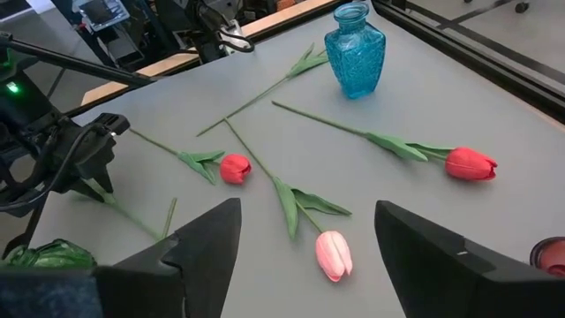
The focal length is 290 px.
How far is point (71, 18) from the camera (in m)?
2.12
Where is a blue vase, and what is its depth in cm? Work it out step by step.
Location: (356, 43)
Edges: (329, 59), (385, 38)
Size in the image = sqrt((385 - 329)**2 + (59 - 38)**2) = 60 px
Real size ~ 7.9 cm
Depth = focal length * real size / size in the image = 290 * 7.9 / 60 = 38.2 cm
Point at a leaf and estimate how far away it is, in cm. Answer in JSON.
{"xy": [283, 189], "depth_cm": 34.9}
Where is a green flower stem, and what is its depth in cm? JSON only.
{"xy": [289, 109], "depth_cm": 47.0}
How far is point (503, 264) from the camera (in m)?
0.06
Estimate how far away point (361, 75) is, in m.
0.41
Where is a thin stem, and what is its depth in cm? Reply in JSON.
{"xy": [263, 167], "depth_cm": 39.7}
